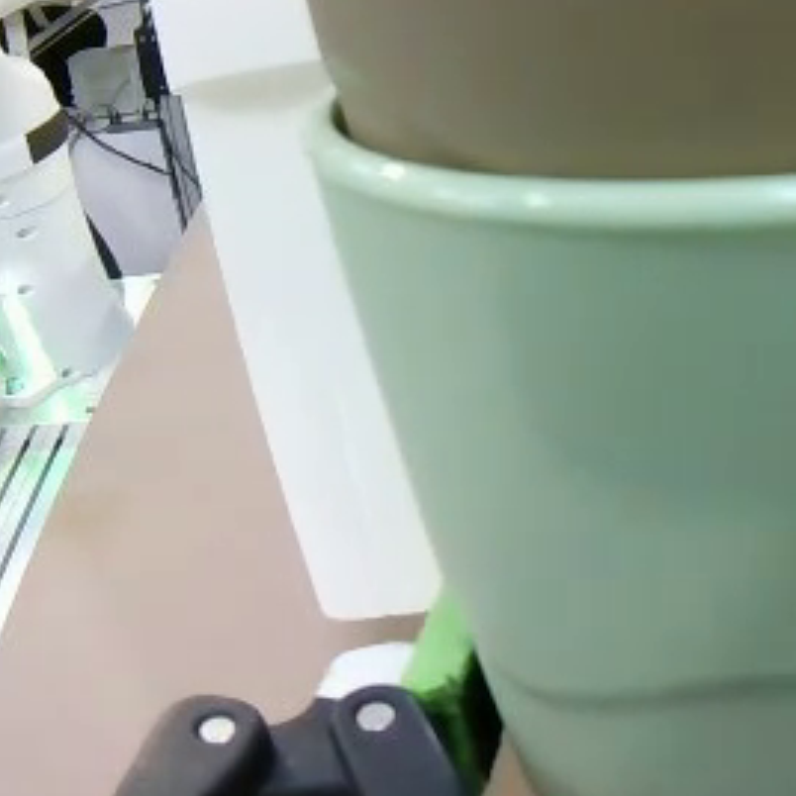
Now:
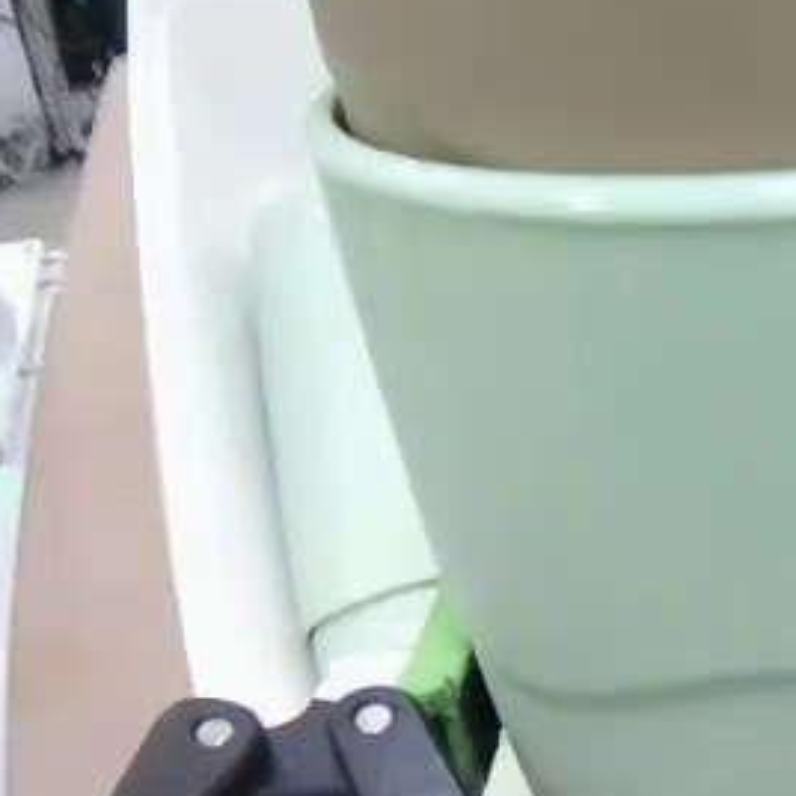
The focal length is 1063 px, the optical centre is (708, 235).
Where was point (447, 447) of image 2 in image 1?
on the gripper
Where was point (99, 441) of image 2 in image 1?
[189, 353]
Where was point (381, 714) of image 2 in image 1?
on the gripper
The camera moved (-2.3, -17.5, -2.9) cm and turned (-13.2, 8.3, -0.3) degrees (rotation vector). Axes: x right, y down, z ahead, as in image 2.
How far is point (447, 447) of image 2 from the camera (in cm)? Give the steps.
Same point in image 1: it moves with the camera, so can't triangulate
Estimated depth ≈ 8.3 cm
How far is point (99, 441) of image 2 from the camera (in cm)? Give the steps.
Same point in image 1: (189, 353)
Lens distortion: too large to triangulate
Estimated depth ≈ 53.4 cm
